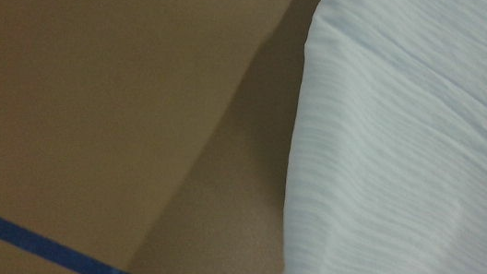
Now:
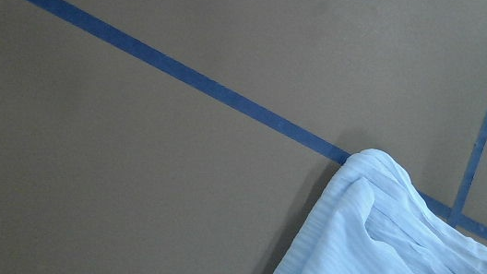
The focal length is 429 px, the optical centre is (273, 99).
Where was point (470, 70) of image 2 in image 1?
out of view
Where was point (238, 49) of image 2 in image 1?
out of view
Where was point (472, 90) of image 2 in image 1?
out of view
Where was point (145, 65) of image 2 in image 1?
out of view
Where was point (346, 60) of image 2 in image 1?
out of view
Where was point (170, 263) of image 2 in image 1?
out of view
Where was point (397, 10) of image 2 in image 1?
out of view
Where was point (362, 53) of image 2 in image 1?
out of view
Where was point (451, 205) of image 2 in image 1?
out of view
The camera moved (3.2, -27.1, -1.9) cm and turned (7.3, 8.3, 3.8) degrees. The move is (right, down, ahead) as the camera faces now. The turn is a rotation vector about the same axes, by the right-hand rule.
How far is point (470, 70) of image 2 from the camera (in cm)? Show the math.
Same point in image 1: out of view, so can't triangulate
Estimated depth ≈ 35.1 cm
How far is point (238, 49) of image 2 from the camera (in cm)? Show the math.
Same point in image 1: out of view, so can't triangulate
Estimated depth ≈ 28.4 cm
